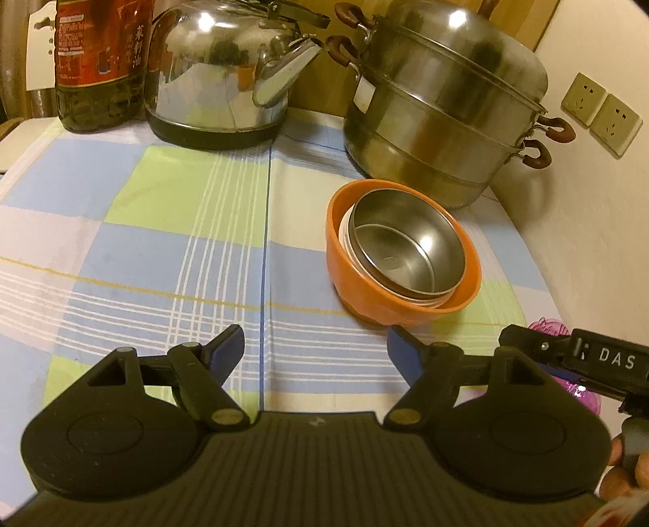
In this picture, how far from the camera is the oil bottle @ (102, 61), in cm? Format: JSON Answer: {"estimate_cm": 26.0}
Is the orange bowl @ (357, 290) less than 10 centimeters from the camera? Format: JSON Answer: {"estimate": false}
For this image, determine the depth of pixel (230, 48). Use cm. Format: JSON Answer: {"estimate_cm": 28.4}
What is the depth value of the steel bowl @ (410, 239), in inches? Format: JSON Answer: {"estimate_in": 11.8}
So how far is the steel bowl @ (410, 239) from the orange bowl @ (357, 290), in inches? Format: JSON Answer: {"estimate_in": 4.4}
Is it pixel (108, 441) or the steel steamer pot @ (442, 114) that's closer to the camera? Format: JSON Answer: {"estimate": "pixel (108, 441)"}
